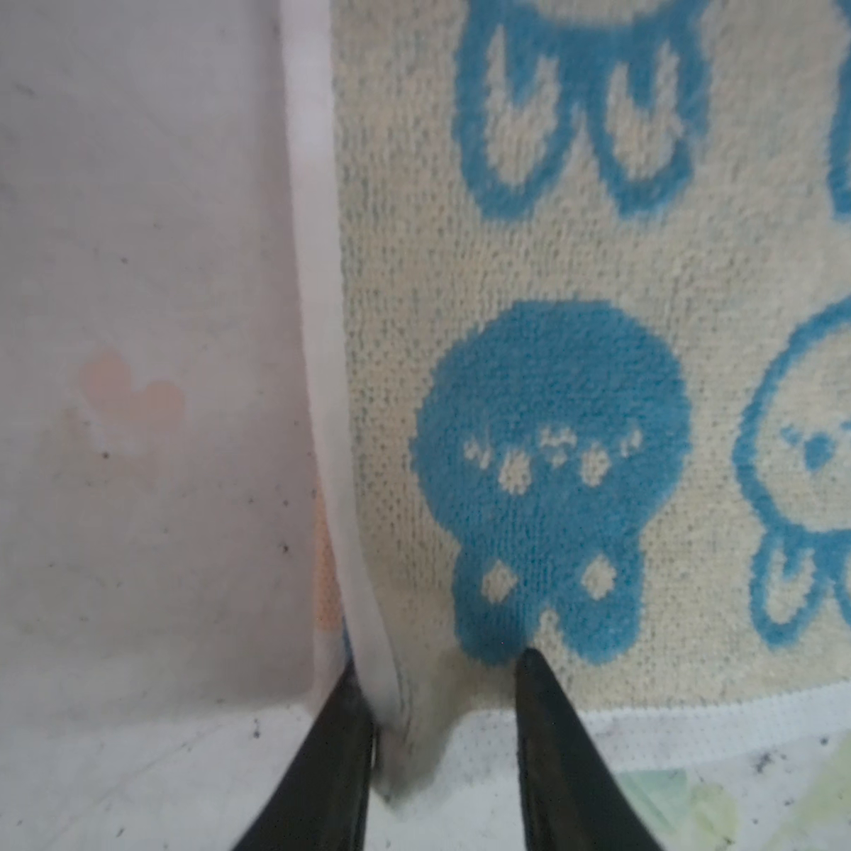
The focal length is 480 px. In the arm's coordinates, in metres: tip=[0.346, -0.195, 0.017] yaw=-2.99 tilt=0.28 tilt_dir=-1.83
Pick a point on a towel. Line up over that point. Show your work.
Towel: pixel (722, 279)
Going straight down, the gripper lands at: (443, 685)
Gap right in the image ≈ 0.049 m
Gap up in the image ≈ 0.073 m
Image right, in the arm's axes = (cos(yaw), sin(yaw)) = (cos(-2.99), sin(-2.99)) = (-0.989, -0.151)
Image up, in the arm's axes = (-sin(yaw), cos(yaw)) = (0.151, -0.989)
Move = gap right * image right + gap up * image up = 0.049 * (-0.989, -0.151) + 0.073 * (0.151, -0.989) = (-0.037, -0.080) m
Target = tip + move = (0.346, -0.195) + (-0.037, -0.080) = (0.309, -0.275) m
Distance to move = sqrt((-0.037)^2 + (-0.080)^2) = 0.088 m
Lined up already (within 0.02 m)? 0.088 >= 0.02, so no
